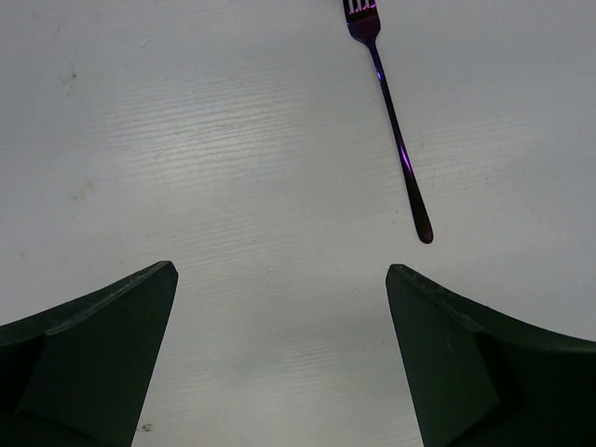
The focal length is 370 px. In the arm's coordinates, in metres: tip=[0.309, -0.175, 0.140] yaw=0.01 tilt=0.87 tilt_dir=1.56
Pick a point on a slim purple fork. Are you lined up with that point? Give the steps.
Slim purple fork: pixel (391, 121)
Spot straight below the gripper: (282, 250)
Error right in the picture: about 0.079 m
Error up in the picture: about 0.095 m
Picture right, in the arm's axes = (cos(yaw), sin(yaw)) = (cos(0.01), sin(0.01)) = (1.000, 0.010)
Picture up, in the arm's axes = (-sin(yaw), cos(yaw)) = (-0.010, 1.000)
Move = error right * picture right + error up * picture up = 0.079 * (1.000, 0.010) + 0.095 * (-0.010, 1.000) = (0.078, 0.096) m
Target = tip + move = (0.309, -0.175) + (0.078, 0.096) = (0.387, -0.079) m
Length of the move = sqrt(0.078^2 + 0.096^2) = 0.124 m
Lined up (within 0.02 m)? 0.124 >= 0.02, so no
